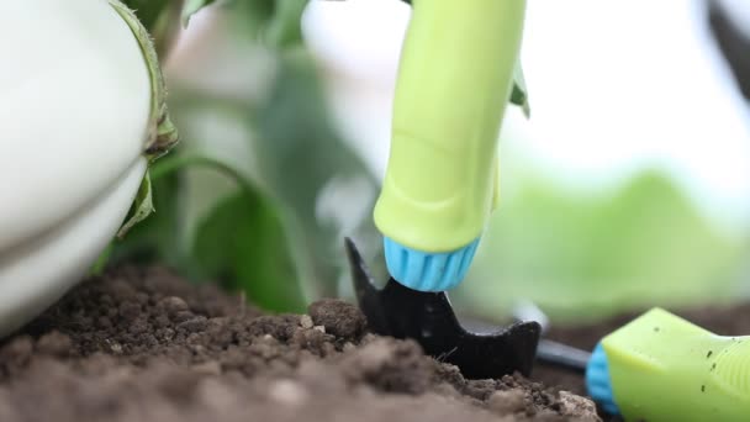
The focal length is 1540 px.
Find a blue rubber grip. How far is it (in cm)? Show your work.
Position in the image: (428, 265)
Opposite edges: (386, 264), (470, 265)
Apparent size = sqrt((470 - 386)^2 + (265 - 264)^2) = 84 px
Physical size ≈ 2.9 cm
Depth = focal length * physical size / apparent size = 1540 * 2.9 / 84 = 53.2 cm
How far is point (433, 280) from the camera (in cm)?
53.2
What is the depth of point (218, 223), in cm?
76.9
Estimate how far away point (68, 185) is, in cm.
48.3
